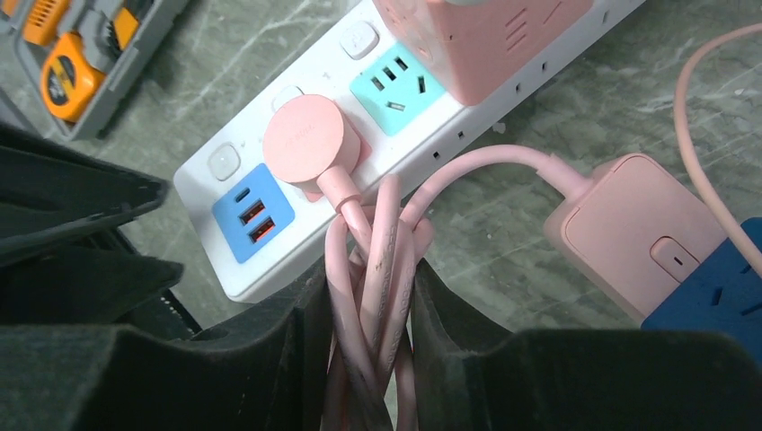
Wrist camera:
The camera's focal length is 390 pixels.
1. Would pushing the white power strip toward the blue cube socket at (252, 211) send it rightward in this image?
no
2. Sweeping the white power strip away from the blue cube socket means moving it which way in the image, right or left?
right
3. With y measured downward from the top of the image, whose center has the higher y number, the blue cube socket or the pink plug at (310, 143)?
the blue cube socket
